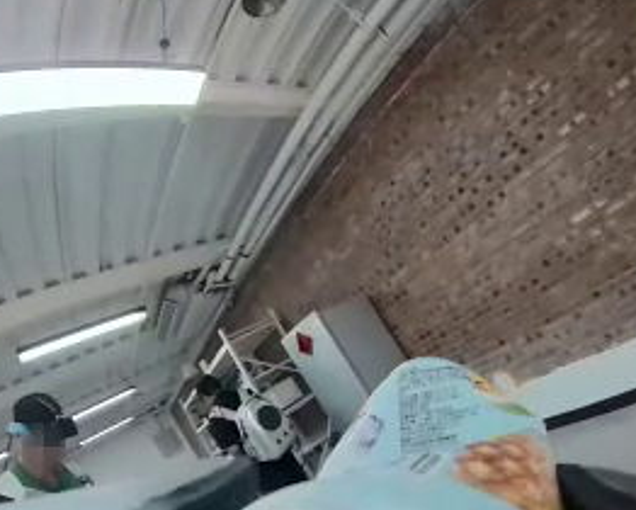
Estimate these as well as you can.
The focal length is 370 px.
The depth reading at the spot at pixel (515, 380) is 6.5 feet.
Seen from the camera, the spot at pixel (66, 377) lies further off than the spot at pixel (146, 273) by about 3.6 feet.
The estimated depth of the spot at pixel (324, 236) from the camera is 9.8 feet.
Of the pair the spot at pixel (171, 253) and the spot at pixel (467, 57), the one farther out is the spot at pixel (171, 253).
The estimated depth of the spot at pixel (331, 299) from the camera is 10.1 feet.
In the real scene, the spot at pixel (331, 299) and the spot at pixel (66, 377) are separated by 12.5 feet, point to point.
